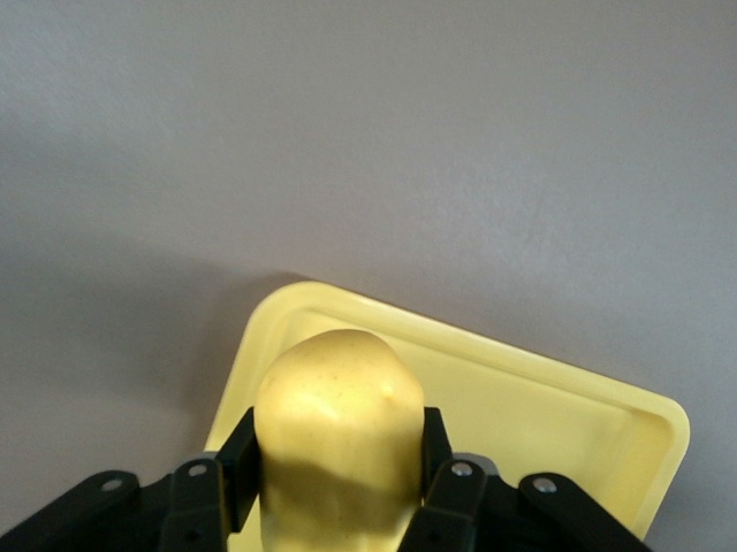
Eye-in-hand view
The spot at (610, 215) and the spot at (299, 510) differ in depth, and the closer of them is the spot at (299, 510).
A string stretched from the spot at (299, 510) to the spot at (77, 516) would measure 55 mm.
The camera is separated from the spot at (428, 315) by 295 mm.
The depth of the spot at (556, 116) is 290 mm.
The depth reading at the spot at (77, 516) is 95 mm.
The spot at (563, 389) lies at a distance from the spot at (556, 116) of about 187 mm.
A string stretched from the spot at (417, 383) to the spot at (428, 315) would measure 153 mm.
